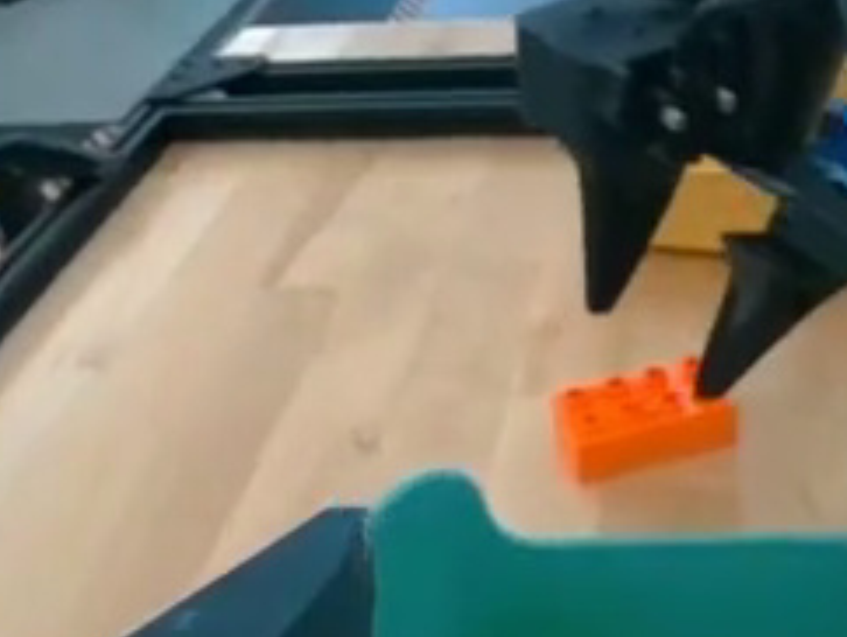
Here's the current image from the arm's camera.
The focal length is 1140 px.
Operator: Centring the small studded orange plastic brick @ column 635, row 421 horizontally in the frame: does it need to travel right or left?
Robot: left
Operator: Is the small studded orange plastic brick @ column 635, row 421 slimmer than 0.02 metres? Reply YES or NO.
Robot: NO
